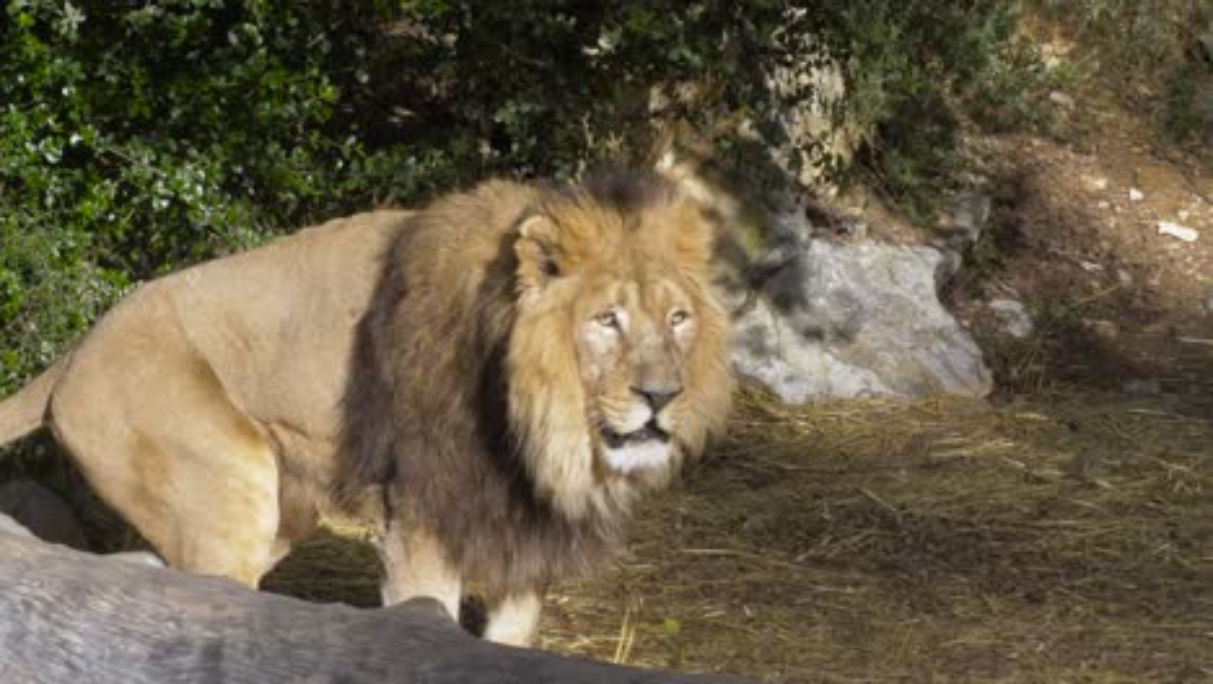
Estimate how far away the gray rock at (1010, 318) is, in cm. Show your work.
Edges: (1000, 298), (1025, 337)
Physical span ≈ 18.9 cm
Apparent span = √((1025 - 1000)² + (337 - 298)²) = 46 px
Focal length ≈ 4140 px
Depth = focal length × physical span / apparent span = 4140 × 18.9 / 46 = 1701.0 cm
